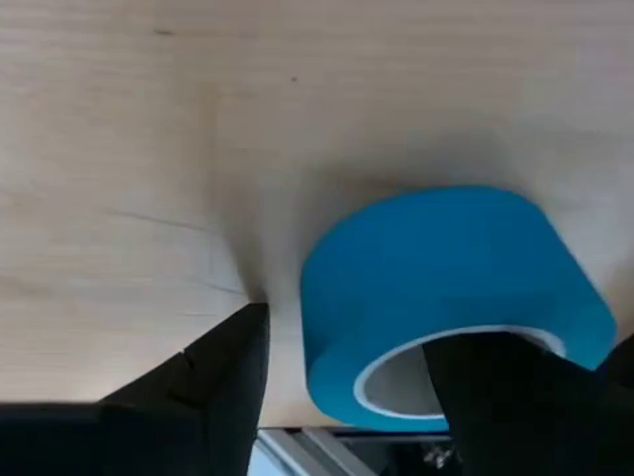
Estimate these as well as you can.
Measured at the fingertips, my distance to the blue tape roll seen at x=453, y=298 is 0.041 m.
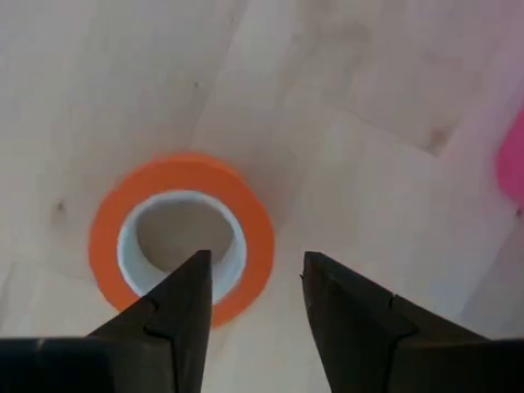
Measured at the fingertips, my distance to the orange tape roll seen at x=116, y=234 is 0.047 m.
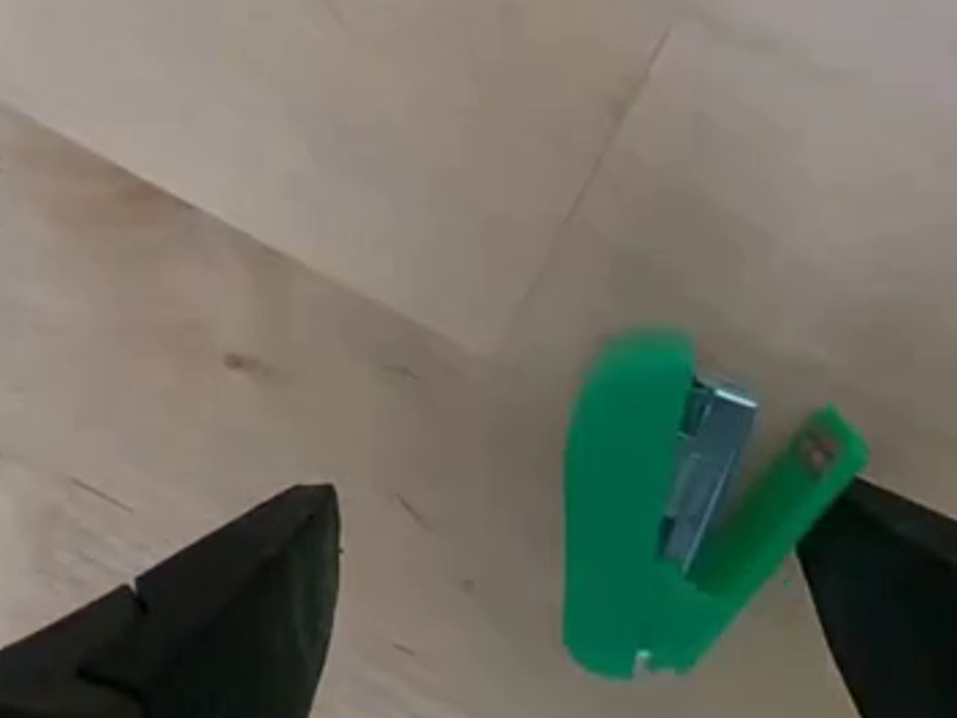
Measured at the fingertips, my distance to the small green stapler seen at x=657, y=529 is 0.011 m.
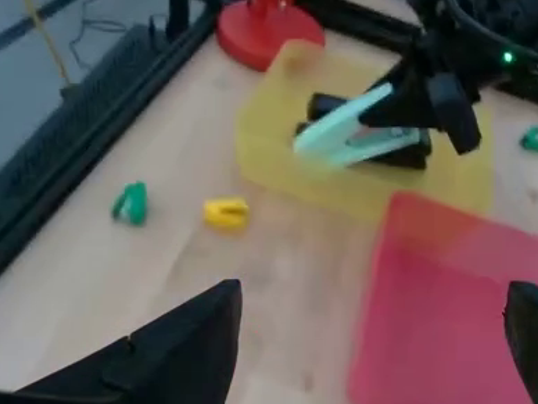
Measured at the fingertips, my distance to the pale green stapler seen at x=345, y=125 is 0.313 m.
